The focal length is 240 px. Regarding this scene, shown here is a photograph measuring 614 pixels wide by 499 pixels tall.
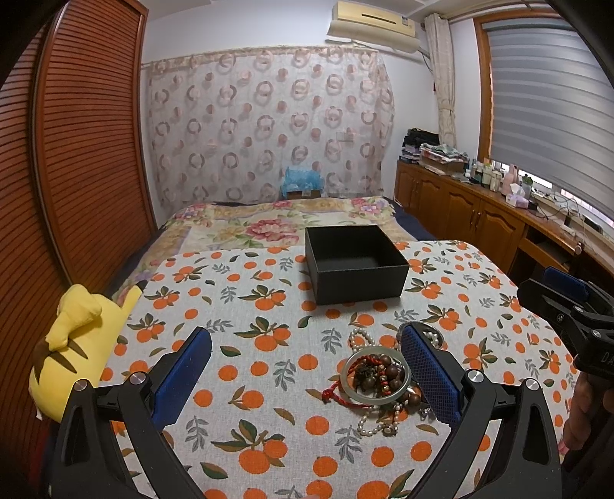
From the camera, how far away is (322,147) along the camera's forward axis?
79.05 inches

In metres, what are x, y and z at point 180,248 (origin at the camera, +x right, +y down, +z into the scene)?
(-0.561, -0.059, 0.941)

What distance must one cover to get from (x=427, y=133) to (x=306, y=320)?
7.548 ft

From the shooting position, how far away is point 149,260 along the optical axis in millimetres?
802

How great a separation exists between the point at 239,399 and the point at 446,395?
0.651ft

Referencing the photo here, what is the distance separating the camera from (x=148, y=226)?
43.43 inches

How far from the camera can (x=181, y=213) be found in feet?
4.254

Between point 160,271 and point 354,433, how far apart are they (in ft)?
1.307

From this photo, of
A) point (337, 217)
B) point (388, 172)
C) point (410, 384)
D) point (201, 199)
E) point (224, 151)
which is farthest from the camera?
point (388, 172)

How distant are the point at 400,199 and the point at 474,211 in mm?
1022

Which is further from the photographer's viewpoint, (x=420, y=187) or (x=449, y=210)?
(x=420, y=187)

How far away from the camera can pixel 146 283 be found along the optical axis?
0.660 meters

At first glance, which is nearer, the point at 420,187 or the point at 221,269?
the point at 221,269

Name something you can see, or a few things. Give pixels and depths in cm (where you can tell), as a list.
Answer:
- floral blanket [276,222]: 129.4 cm
- wooden wardrobe [77,153]
- yellow plush toy [77,345]

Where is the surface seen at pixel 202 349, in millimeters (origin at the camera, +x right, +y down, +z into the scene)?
(-50, 42, 100)

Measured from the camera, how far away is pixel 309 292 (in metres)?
0.338

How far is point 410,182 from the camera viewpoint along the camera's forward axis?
202.1 centimetres

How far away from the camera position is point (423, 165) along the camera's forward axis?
1.781 m
